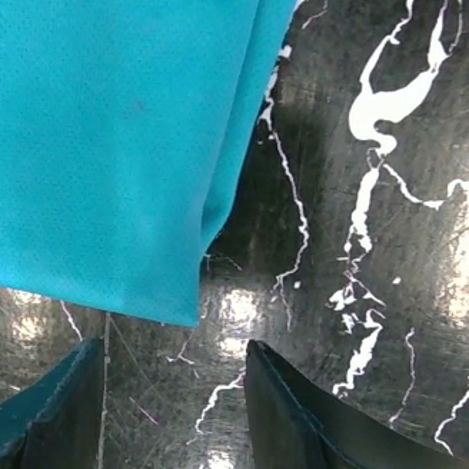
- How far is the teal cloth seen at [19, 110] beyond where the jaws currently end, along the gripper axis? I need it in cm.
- 5.3 cm.
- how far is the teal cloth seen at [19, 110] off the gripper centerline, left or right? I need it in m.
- Left: 0.042 m.
